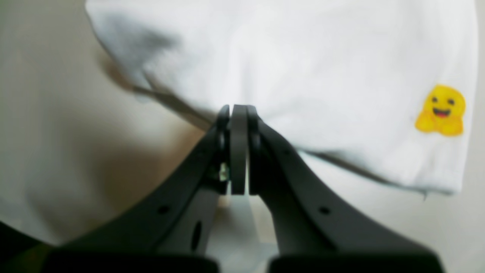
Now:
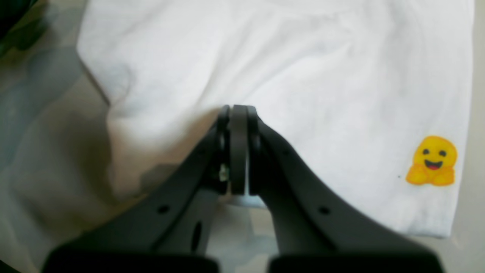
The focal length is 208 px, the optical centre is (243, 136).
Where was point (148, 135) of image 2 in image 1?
[168, 81]
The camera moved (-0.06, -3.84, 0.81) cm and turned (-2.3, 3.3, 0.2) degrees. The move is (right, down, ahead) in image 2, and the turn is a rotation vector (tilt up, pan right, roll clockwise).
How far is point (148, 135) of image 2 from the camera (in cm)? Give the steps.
Same point in image 1: (168, 81)
Lens distortion: small
Without the rotation = (168, 81) rotated by (2.3, -3.3, -0.2) degrees = (153, 71)
Parallax in y = 71 - 135 = -64 px
Pixels from centre = 71 - 136 = -65 px
Depth = (focal length · move down - pixels from centre · move ahead) / parallax = (208 · (-3.84) - (-65) · 0.81) / (-64) = (-798.72 - (-52.65)) / (-64) = -746.07 / (-64) = 11.7 cm
